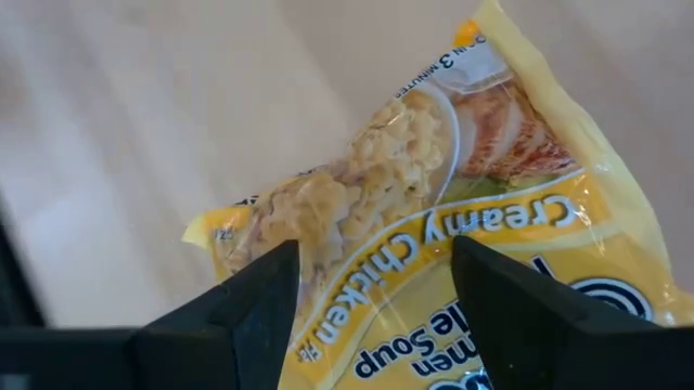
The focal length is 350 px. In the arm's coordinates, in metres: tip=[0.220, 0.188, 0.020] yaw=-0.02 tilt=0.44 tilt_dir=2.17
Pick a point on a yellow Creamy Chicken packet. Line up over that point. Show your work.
Yellow Creamy Chicken packet: pixel (434, 217)
Going straight down, the gripper lands at: (379, 254)
Offset right in the image ≈ 0.017 m
Offset up in the image ≈ 0.012 m
Image right, in the arm's axes = (cos(yaw), sin(yaw)) = (cos(-0.02), sin(-0.02)) = (1.000, -0.020)
Image up, in the arm's axes = (-sin(yaw), cos(yaw)) = (0.020, 1.000)
Move = offset right × image right + offset up × image up = 0.017 × (1.000, -0.020) + 0.012 × (0.020, 1.000) = (0.017, 0.012) m
Goal = tip + move = (0.220, 0.188) + (0.017, 0.012) = (0.237, 0.200) m
Distance to move = √(0.017² + 0.012²) = 0.021 m
Lined up before moving (within 0.02 m)? 0.021 ≥ 0.02, so no
